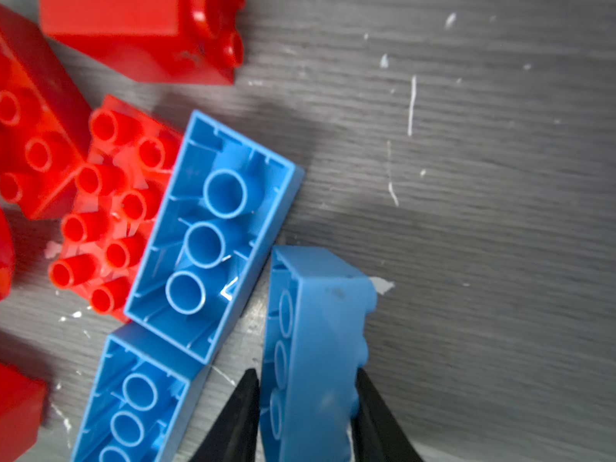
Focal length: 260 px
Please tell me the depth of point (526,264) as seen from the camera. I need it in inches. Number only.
3.2
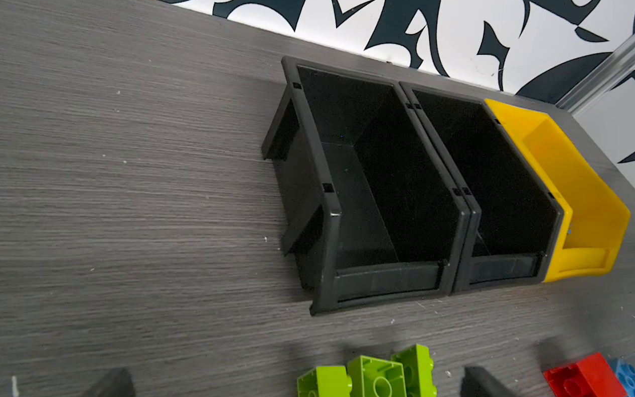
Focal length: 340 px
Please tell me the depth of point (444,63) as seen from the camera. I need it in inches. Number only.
25.9
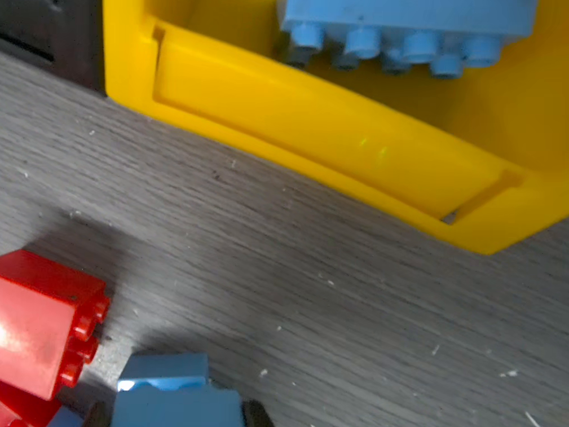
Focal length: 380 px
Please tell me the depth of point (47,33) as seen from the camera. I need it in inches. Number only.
3.6
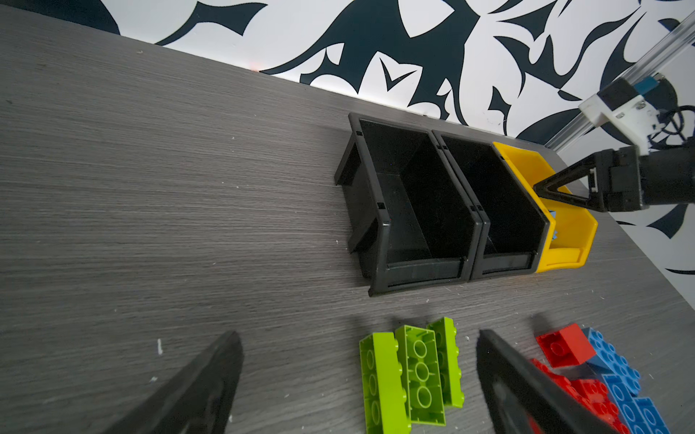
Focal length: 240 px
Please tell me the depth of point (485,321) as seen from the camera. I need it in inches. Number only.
11.1
